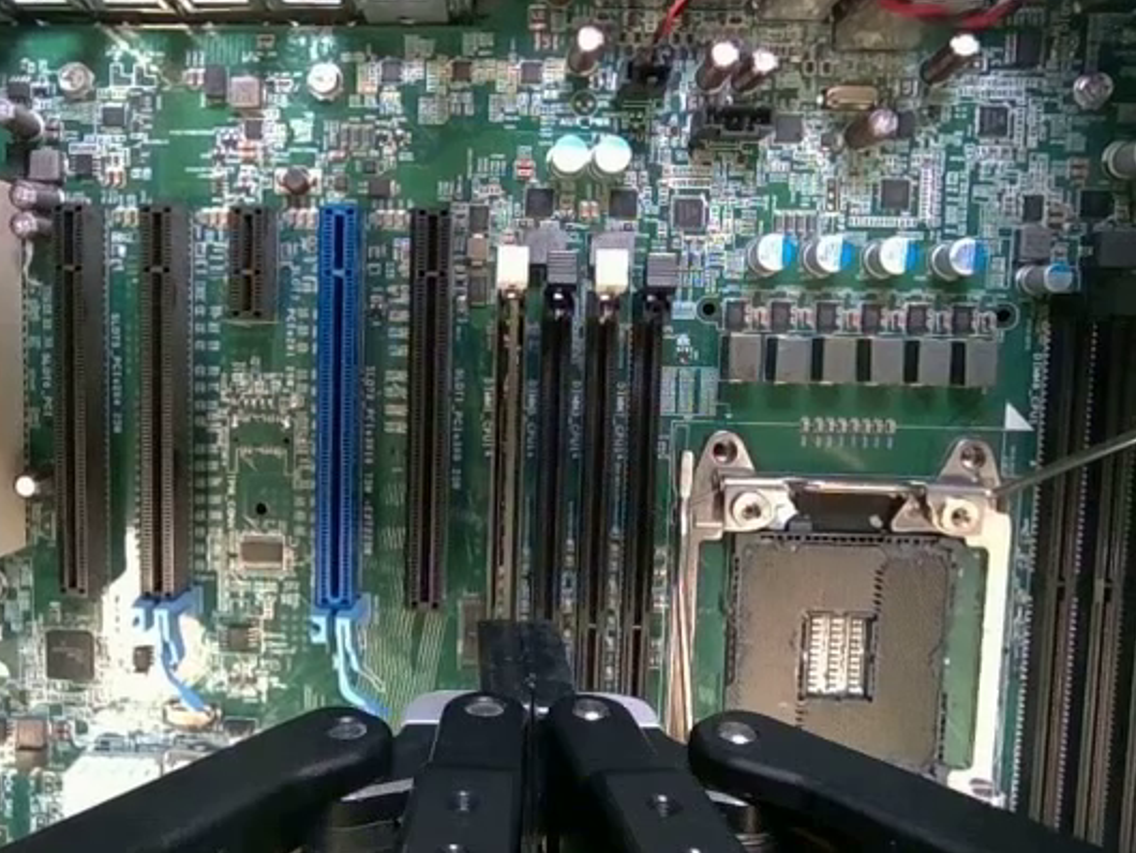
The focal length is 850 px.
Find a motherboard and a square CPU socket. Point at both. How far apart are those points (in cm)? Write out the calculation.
Motherboard: pixel (281, 161), depth ≈ 19.1 cm
Square CPU socket: pixel (836, 635), depth ≈ 19.3 cm
Offset in the image plane ≈ 16.7 cm
Depth offset = 19.3 - 19.1 = 0.2 cm
Total distance = sqrt(offset in the image plane^2 + depth offset^2) = sqrt(16.7^2 + 0.2^2) = 16.7 cm
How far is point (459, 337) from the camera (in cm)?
19.2
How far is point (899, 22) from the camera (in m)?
0.172
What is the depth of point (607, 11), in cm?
18.6
